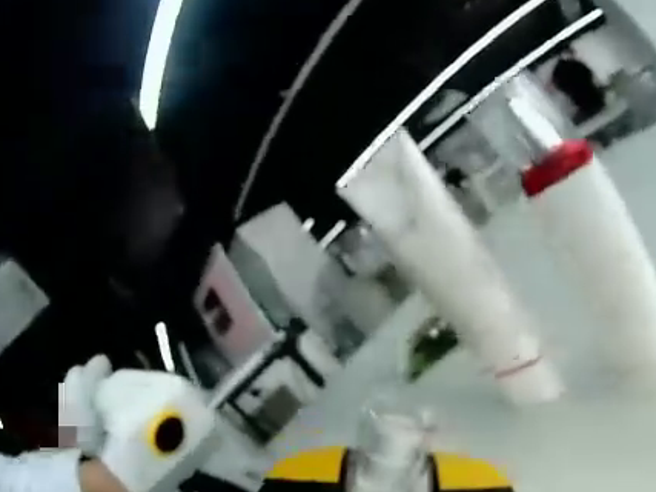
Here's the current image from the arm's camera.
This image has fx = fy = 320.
[request] How much farther than the spot at <410, 445> is the spot at <453, 408> from the camera? Measure in cm.
[reply] 12.6 centimeters
[request] camera to the spot at <378, 134> distance pls
Measure in cm.
[reply] 389.2 centimeters
[request] Going by depth from the camera, is the spot at <175, 132> the nearer one relative to the spot at <561, 489>?
[reply] No
